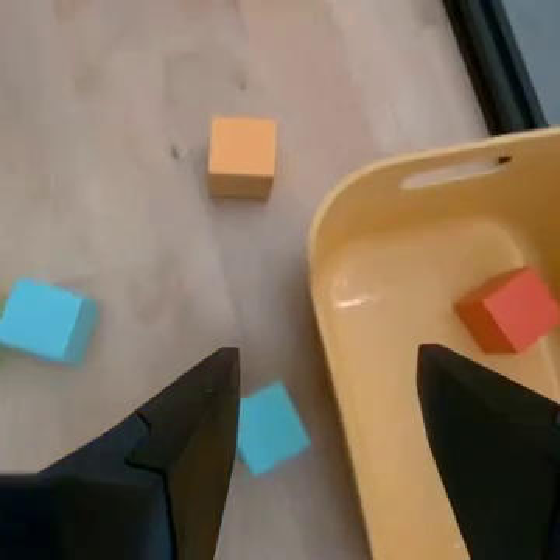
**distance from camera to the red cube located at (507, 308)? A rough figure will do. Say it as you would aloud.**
Nine inches.

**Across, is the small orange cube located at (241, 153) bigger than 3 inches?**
Nope.

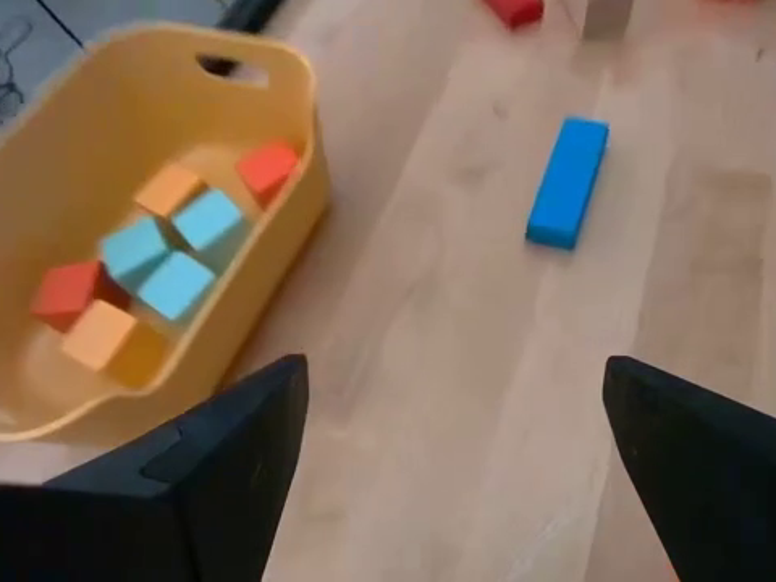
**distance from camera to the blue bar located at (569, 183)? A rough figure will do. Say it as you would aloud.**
Ten inches.

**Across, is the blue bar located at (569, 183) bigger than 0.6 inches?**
Yep.

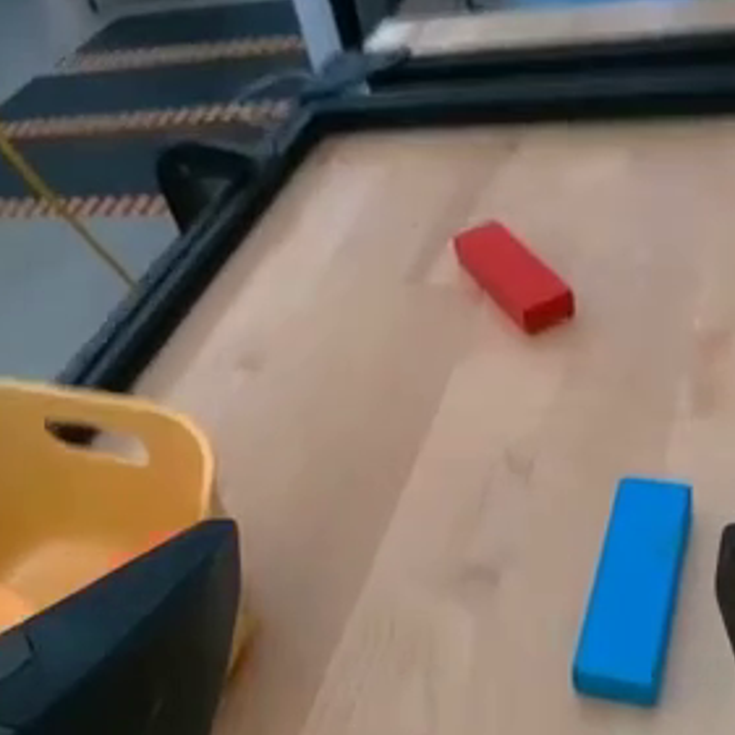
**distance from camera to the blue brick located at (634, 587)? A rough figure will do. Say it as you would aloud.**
Ten inches.

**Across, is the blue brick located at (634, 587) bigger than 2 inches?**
Nope.

